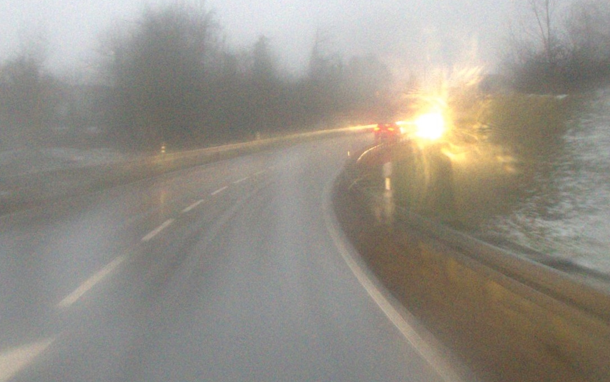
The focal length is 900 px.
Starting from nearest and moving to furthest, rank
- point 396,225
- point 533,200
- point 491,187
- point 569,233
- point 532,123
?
point 396,225 → point 569,233 → point 533,200 → point 491,187 → point 532,123

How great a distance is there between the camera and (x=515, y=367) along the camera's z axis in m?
7.08

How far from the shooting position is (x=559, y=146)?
26322mm

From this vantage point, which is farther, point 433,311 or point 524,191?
point 524,191

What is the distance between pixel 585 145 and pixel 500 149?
4852 millimetres

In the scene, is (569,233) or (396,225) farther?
(569,233)

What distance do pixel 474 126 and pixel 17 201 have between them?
2485 cm

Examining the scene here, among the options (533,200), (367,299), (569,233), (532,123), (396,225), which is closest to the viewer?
(367,299)

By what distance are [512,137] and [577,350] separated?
2412cm

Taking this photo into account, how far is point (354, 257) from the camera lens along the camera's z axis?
13.4 metres

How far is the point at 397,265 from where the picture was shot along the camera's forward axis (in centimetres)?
1332

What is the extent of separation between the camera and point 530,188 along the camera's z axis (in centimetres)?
2606

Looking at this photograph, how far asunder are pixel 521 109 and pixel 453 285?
25.0 m

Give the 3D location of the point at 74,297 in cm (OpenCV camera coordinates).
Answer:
(-239, 105, 925)

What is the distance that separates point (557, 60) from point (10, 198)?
120 ft

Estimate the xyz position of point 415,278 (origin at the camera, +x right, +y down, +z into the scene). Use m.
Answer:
(1.39, 1.05, 11.71)

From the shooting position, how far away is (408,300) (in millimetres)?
10283

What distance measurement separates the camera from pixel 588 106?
28.0 metres

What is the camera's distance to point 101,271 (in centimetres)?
1083

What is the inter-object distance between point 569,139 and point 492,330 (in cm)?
1953

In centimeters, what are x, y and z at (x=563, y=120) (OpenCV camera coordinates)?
(794, -208, 2850)

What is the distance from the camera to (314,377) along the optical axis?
6436mm

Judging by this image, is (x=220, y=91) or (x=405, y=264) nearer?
(x=405, y=264)
